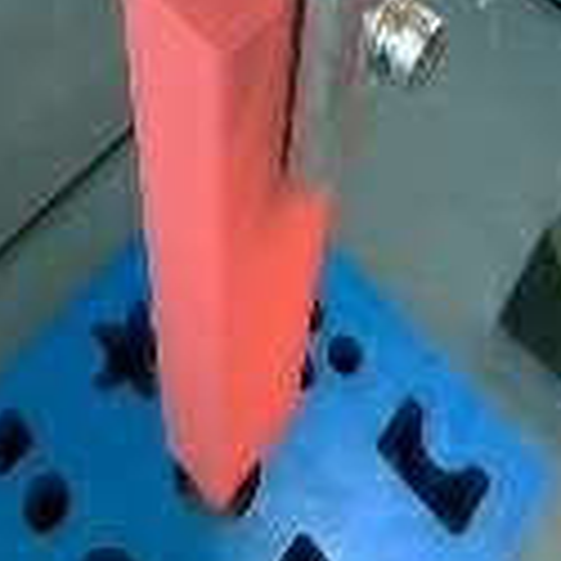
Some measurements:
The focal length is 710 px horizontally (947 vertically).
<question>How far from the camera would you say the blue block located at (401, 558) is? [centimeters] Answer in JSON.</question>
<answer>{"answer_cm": 34.0}</answer>
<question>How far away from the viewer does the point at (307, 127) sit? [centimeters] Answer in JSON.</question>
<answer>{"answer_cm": 13.6}</answer>
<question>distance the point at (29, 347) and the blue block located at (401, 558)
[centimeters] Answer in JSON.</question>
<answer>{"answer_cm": 20.3}</answer>
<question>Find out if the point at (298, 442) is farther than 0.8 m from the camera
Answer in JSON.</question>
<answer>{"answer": false}</answer>
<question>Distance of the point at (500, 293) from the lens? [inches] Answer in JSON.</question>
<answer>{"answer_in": 18.5}</answer>
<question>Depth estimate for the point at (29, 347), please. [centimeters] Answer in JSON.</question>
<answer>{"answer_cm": 36.3}</answer>
